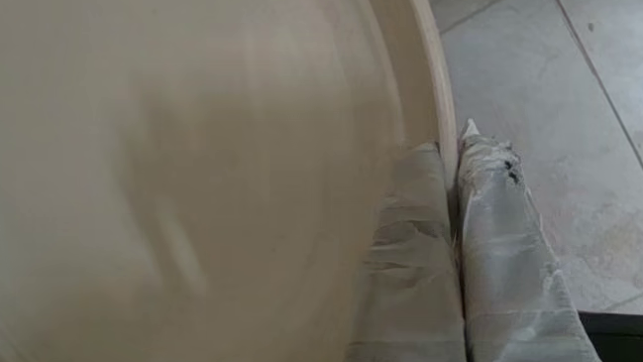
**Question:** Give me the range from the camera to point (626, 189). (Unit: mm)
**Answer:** Roughly 602 mm from the viewpoint.

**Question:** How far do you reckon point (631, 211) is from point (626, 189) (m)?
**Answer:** About 0.023 m, straight-line.

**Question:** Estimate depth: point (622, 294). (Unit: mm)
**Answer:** Maybe 616 mm.

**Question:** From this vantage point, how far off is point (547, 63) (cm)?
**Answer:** It's about 61.5 cm away.

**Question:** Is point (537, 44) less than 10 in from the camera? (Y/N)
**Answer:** N

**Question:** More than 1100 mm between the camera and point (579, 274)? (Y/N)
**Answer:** N

